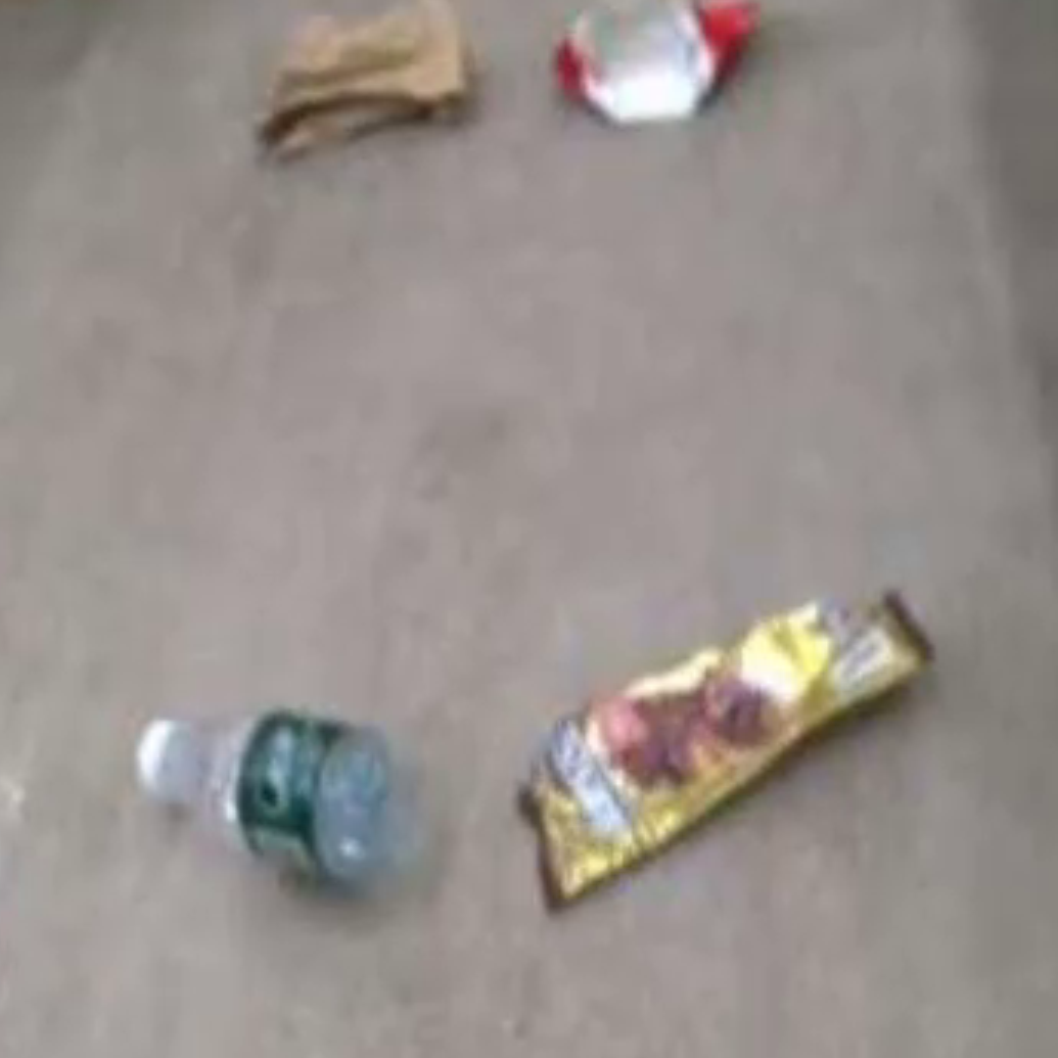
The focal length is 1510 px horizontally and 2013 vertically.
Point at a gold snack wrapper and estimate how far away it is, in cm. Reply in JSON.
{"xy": [654, 759], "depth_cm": 73.8}
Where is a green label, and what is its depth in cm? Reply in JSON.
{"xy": [286, 752], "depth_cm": 73.0}
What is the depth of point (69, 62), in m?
1.48
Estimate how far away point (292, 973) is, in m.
0.74
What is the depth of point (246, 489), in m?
0.98
